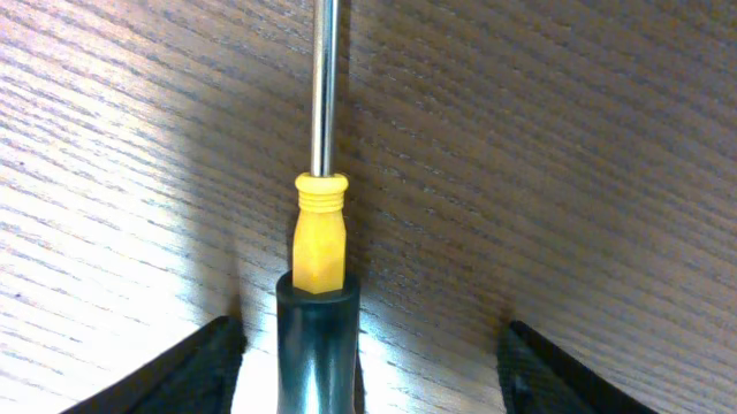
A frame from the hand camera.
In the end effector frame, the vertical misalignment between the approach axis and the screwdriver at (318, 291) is 2.2 cm up.
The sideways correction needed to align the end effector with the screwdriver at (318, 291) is 1.0 cm left.
